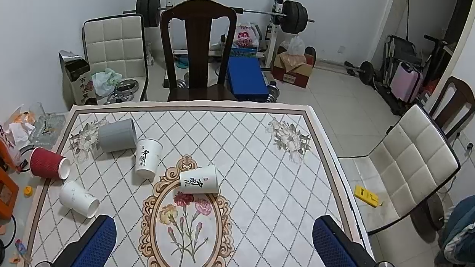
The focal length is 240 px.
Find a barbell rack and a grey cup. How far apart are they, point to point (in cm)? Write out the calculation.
Barbell rack: at (279, 4), depth ≈ 182.4 cm
Grey cup: at (117, 135), depth ≈ 60.7 cm
Gap across the image ≈ 156.6 cm
Depth gap = 182.4 − 60.7 = 121.7 cm
Distance = √(gap across the image² + depth gap²) = √(156.6² + 121.7²) = 198.3 cm
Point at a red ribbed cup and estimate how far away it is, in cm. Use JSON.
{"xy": [48, 162], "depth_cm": 53.1}
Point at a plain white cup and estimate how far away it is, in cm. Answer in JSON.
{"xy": [78, 195], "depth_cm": 48.8}
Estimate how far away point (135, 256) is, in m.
0.467
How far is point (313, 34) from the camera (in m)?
2.306
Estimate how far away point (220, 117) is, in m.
0.774
